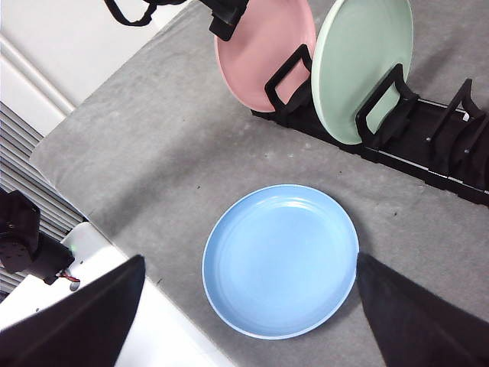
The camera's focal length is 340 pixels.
**Question:** What is the current distance between the fingertips and the green plate at (365, 34)?
(A) 191 mm
(B) 398 mm
(C) 832 mm
(D) 1738 mm
**Answer:** (B) 398 mm

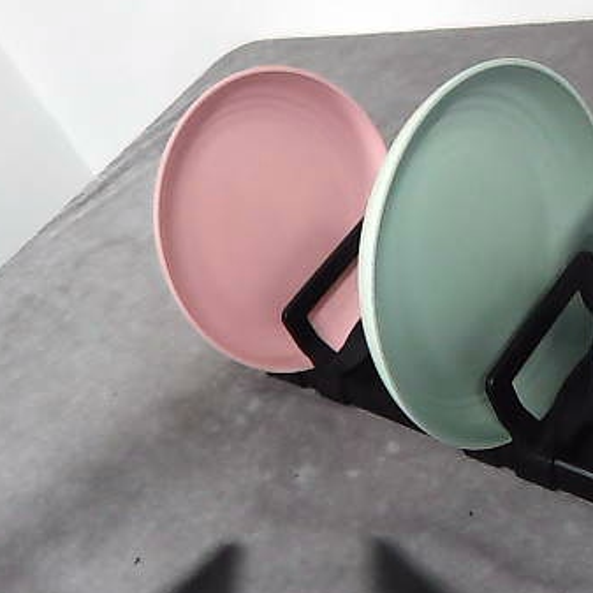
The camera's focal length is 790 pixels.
**Question:** What is the current distance between the fingertips and the rack at (558, 449)?
(A) 212 mm
(B) 132 mm
(C) 82 mm
(D) 341 mm
**Answer:** (D) 341 mm

